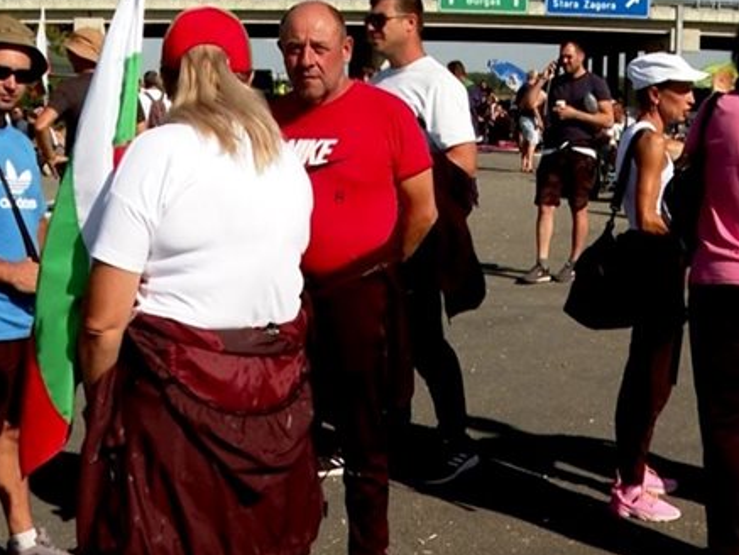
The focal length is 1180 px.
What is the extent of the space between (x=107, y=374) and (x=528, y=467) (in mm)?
3182

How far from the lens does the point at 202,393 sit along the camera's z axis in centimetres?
254

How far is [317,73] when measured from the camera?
3.50 m

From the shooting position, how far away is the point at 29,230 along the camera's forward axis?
3835 mm

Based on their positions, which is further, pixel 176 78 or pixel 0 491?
pixel 0 491

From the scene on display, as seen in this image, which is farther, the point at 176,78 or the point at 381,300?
the point at 381,300

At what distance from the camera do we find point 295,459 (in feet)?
8.83

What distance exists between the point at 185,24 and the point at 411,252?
60.0 inches

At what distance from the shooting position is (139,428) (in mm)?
2564

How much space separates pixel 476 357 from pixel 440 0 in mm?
50686

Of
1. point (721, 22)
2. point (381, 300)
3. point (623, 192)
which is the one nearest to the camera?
point (381, 300)

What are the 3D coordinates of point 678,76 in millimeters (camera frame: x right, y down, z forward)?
(1168, -758, 4384)

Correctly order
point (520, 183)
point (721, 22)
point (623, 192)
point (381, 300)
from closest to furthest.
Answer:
1. point (381, 300)
2. point (623, 192)
3. point (520, 183)
4. point (721, 22)

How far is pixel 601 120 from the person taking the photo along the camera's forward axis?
10192 millimetres

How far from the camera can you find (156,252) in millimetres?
2496

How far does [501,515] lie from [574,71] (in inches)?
251

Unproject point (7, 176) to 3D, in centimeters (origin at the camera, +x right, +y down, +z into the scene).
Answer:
(-111, -31, 376)

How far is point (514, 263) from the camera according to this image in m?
11.6

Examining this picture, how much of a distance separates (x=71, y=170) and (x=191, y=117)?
0.97 ft

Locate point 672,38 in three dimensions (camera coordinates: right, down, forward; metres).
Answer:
(16.29, -12.90, 62.54)

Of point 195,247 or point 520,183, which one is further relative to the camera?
point 520,183

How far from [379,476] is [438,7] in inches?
2161

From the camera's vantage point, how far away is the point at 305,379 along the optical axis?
110 inches
